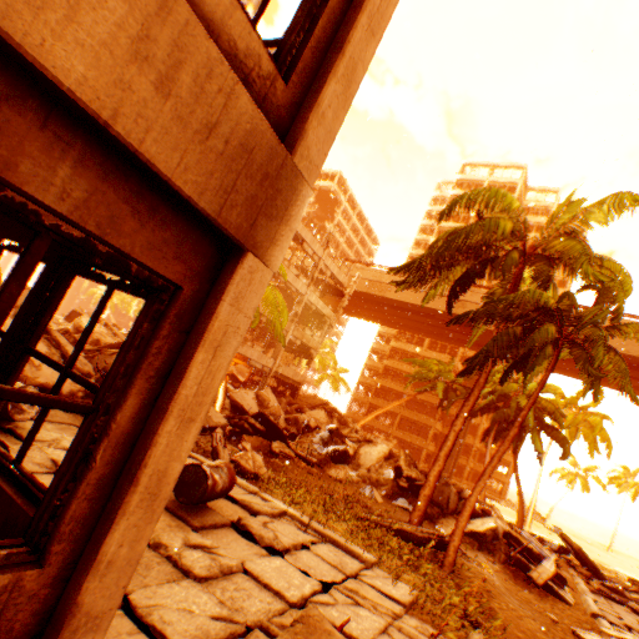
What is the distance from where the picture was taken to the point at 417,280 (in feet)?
49.7

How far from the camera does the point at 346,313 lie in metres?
57.4

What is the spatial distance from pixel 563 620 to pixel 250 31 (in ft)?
50.4

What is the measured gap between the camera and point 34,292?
3333mm

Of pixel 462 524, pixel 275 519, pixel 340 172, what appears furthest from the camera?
pixel 340 172

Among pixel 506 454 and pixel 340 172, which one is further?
pixel 340 172

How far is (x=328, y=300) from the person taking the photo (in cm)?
5419

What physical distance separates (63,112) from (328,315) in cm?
3248

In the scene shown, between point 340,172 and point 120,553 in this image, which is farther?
point 340,172

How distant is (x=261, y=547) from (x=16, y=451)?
3472 millimetres

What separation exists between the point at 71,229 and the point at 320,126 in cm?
171

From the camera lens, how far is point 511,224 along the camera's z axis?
39.5 ft

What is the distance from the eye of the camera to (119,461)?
2215mm

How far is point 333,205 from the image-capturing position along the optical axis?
79638mm

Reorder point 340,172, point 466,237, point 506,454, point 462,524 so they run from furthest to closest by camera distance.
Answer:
point 340,172 → point 506,454 → point 466,237 → point 462,524

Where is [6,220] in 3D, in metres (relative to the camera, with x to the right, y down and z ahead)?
(-3.02, -0.95, 4.02)

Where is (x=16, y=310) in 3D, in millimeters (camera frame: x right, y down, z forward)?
(-7979, -220, 10876)

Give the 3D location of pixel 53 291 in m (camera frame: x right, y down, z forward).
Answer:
(-2.15, -0.22, 3.33)

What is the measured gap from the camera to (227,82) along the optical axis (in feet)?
6.80

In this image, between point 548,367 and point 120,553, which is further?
point 548,367

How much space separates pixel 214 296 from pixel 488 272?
45.7 ft

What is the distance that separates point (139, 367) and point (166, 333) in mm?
232

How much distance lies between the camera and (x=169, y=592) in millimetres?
3566
